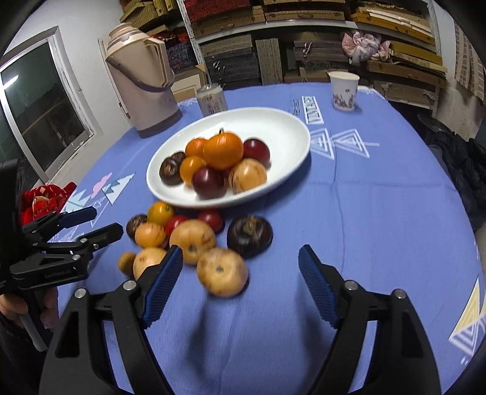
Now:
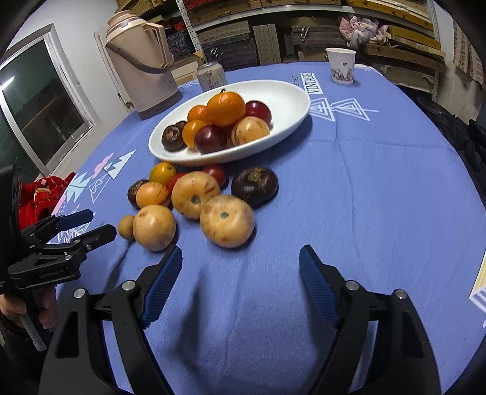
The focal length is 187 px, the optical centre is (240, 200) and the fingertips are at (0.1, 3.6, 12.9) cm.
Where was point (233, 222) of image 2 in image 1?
[227, 278]
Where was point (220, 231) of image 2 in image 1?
[216, 285]
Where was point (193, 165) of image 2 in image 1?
[190, 207]
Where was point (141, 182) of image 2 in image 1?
[139, 217]
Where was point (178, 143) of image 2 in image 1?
[176, 178]
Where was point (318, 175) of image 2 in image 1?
[312, 224]
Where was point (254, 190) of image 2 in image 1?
[249, 243]
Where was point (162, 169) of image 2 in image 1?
[160, 210]
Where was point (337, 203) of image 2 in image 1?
[328, 255]
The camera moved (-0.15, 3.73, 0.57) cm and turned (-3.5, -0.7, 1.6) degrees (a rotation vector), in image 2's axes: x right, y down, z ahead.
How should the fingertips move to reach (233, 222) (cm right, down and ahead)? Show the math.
Match in image 1: (227, 278)
Lens distortion: too large to triangulate
Estimated depth ≈ 13.9 cm
Right of the camera = (x - centre x) × depth / focal length = (233 - 240) × 13.9 / 187 = -0.5 cm
Down from the camera = (y - centre y) × depth / focal length = (222 - 200) × 13.9 / 187 = 1.6 cm
Offset = (right, down, depth) - fingertips = (-0.5, 1.6, 13.9) - (0.1, 3.6, 12.9) = (-0.6, -2.0, 1.0) cm
Would the fingertips close on that exact spot? maybe
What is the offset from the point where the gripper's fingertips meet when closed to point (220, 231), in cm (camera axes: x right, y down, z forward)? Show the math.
Match in image 1: (216, 285)
Lens distortion: too large to triangulate
Estimated depth ≈ 13.7 cm
Right of the camera = (x - centre x) × depth / focal length = (220 - 240) × 13.7 / 187 = -1.5 cm
Down from the camera = (y - centre y) × depth / focal length = (231 - 200) × 13.7 / 187 = 2.3 cm
Offset = (right, down, depth) - fingertips = (-1.5, 2.3, 13.7) - (0.1, 3.6, 12.9) = (-1.6, -1.3, 0.8) cm
Would the fingertips close on that exact spot? maybe
